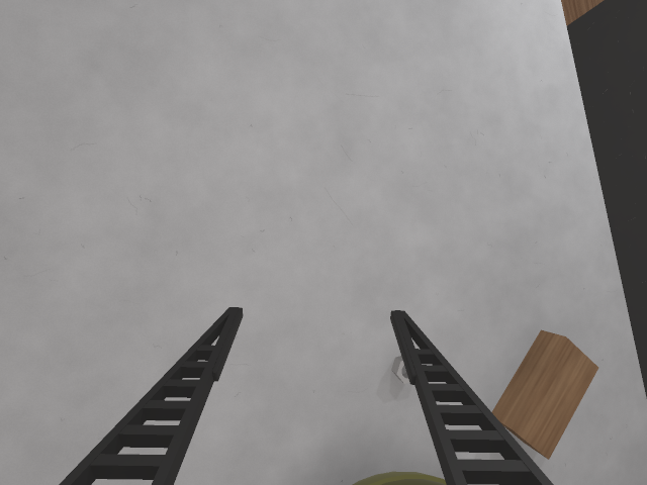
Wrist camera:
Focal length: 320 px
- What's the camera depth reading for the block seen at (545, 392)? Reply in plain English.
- The depth is 28.1 centimetres.
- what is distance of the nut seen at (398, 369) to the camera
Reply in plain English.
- Estimated at 26.3 centimetres.
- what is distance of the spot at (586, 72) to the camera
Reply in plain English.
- About 53.4 centimetres from the camera.
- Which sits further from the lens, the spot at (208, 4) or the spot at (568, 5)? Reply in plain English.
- The spot at (568, 5) is deeper.
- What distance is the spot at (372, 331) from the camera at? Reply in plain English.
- It's about 26.9 centimetres away.
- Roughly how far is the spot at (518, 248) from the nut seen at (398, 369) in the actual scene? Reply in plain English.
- About 16.7 centimetres, straight-line.
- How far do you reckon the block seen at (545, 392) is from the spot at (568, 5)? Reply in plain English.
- Roughly 177.2 centimetres in a straight line.
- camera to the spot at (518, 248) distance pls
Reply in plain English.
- 30.8 centimetres.
